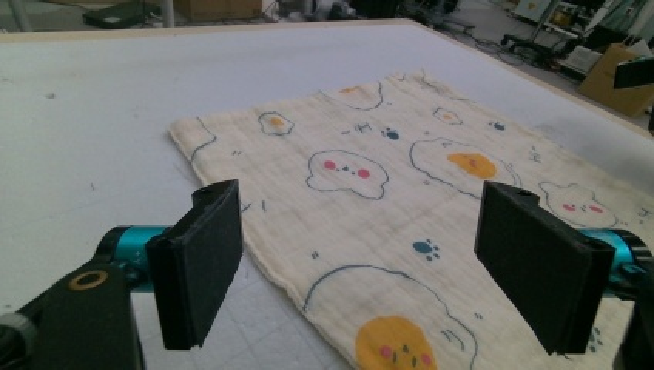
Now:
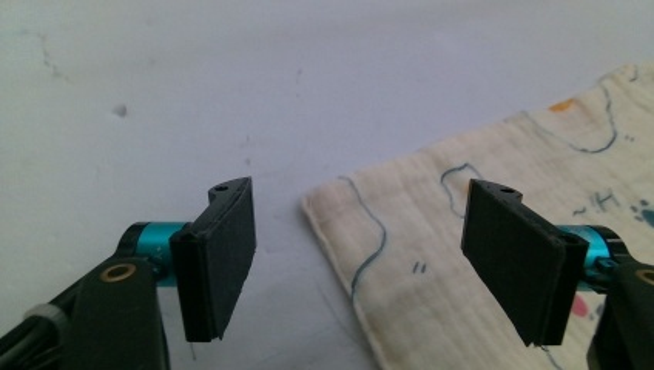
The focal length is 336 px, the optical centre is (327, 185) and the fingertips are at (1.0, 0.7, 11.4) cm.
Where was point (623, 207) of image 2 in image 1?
[374, 130]
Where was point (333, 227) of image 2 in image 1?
[184, 135]
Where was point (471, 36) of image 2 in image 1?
[295, 59]
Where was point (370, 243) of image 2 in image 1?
[206, 142]
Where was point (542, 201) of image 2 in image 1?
[323, 128]
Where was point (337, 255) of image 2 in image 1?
[185, 147]
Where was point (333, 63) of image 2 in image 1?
[200, 72]
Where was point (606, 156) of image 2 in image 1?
[372, 111]
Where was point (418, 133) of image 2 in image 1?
[247, 99]
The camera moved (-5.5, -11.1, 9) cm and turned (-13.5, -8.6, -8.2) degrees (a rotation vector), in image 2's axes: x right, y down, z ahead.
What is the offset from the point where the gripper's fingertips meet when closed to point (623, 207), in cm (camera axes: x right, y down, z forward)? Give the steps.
In image 1: (374, 130)
Lens distortion: small
Corrected for the turn = (374, 130) rotated by (13.5, 8.6, 8.2) degrees = (447, 52)
Parallax in x = 447 - 623 = -176 px
Pixels from centre = 447 - 327 = 120 px
Depth = (focal length × move right - pixels from centre × move ahead) / parallax = (336 × (-5.5) - 120 × 9) / (-176) = (-1848 - 1080) / (-176) = -2928 / (-176) = 16.6 cm
Right of the camera ≈ 14.8 cm
Down from the camera ≈ 1.1 cm
Offset = (right, down, depth) - fingertips = (14.8, 1.1, 16.6) - (1.0, 0.7, 11.4) = (13.8, 0.4, 5.2) cm
Would closing now pinch that exact spot? no
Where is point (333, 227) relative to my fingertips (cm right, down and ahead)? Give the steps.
In image 1: (184, 135)
Lens distortion: small
Corrected for the turn = (184, 135) rotated by (13.5, 8.6, 8.2) degrees = (247, 37)
Parallax in y = 37 - 227 = -190 px
Pixels from centre = 37 - 185 = -148 px
Depth = (focal length × move down - pixels from centre × move ahead) / parallax = (336 × (-11.1) - (-148) × 9) / (-190) = (-3729.6 - (-1332)) / (-190) = -2397.6 / (-190) = 12.6 cm
Right of the camera = (x - centre x) × depth / focal length = (333 - 327) × 12.6 / 336 = 0.2 cm
Down from the camera = (y - centre y) × depth / focal length = (227 - 185) × 12.6 / 336 = 1.6 cm
Offset = (right, down, depth) - fingertips = (0.2, 1.6, 12.6) - (1.0, 0.7, 11.4) = (-0.8, 0.9, 1.2) cm
Would closing now pinch that exact spot? maybe
